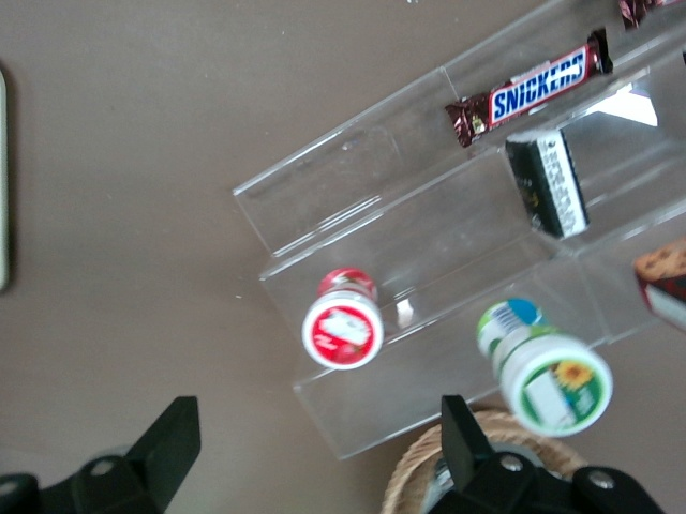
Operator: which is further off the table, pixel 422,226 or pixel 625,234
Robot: pixel 625,234
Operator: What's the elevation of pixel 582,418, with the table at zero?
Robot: 9.2 in
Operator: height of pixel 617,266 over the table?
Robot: 5.9 in
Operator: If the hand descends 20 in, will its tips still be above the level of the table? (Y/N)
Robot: N
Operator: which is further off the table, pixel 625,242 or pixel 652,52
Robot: pixel 625,242
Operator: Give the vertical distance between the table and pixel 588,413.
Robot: 9.2 in
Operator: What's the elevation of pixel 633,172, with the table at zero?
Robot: 0.6 in
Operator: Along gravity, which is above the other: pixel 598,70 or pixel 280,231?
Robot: pixel 598,70
